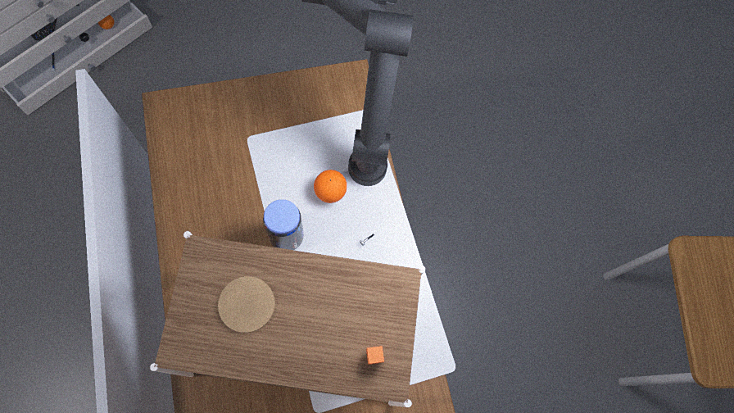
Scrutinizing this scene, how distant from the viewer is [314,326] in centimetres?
98.5

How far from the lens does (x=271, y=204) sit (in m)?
1.18

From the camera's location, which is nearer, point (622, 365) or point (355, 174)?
point (355, 174)

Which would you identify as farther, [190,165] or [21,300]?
[21,300]

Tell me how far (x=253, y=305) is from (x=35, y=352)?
52.73 inches

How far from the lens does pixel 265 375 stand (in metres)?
0.95

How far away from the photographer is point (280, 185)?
4.449ft

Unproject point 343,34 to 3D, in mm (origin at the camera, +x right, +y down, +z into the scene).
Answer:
(-100, -732, 2393)

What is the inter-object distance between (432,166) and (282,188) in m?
0.99

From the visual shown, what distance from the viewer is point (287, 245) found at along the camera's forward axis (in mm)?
1245

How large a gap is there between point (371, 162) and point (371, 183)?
0.328ft

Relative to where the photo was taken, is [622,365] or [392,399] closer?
[392,399]

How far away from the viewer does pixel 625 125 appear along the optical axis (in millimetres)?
2337

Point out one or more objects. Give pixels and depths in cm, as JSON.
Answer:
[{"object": "coaster", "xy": [246, 304], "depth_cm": 98.6}, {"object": "jar", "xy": [283, 224], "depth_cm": 116.5}, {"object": "cube", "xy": [374, 355], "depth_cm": 95.0}]

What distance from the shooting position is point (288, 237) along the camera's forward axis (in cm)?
119.0

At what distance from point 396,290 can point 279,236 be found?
0.982 ft

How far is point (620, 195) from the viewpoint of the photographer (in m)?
2.23

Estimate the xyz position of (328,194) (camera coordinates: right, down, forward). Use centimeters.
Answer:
(-9.0, -2.7, 129.2)
